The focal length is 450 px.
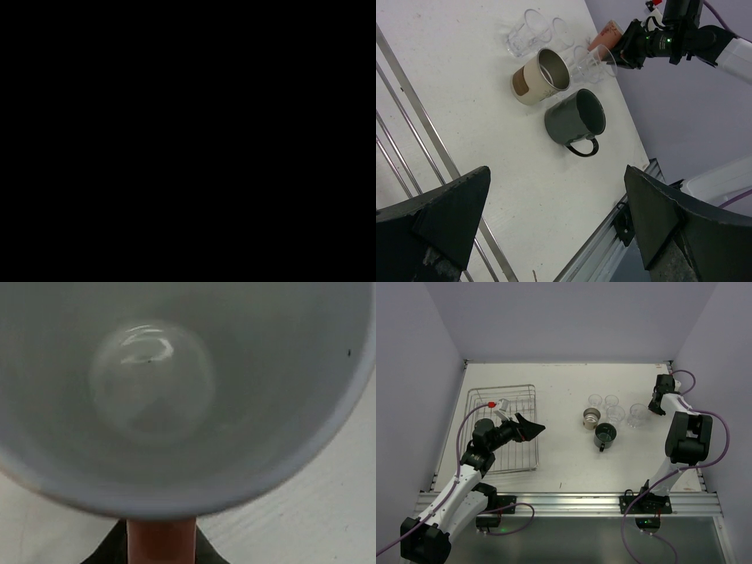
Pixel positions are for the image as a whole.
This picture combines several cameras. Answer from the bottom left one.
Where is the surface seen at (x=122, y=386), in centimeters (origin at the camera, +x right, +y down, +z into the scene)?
(-2.3, -1.2, 15.5)

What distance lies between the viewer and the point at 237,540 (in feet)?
0.649

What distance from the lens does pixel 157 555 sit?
0.098 metres

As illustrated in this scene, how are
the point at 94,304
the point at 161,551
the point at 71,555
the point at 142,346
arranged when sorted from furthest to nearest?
the point at 71,555, the point at 142,346, the point at 94,304, the point at 161,551

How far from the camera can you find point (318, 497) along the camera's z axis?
0.200 metres

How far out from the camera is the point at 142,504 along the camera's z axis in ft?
0.243

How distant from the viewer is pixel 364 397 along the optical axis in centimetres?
19.8

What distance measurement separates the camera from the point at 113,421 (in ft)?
0.503

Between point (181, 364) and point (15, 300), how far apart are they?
2.62 inches

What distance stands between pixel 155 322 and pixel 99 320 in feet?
0.067

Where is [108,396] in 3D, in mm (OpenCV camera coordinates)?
(-27, -9, 153)

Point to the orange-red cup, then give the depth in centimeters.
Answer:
[153,356], 15.6 centimeters

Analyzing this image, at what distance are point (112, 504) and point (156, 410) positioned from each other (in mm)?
85

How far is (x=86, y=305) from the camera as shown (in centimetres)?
13.0

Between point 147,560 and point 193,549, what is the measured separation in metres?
0.013

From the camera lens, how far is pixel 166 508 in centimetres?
7.5

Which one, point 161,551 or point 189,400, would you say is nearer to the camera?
point 161,551

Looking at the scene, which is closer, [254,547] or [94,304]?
[94,304]
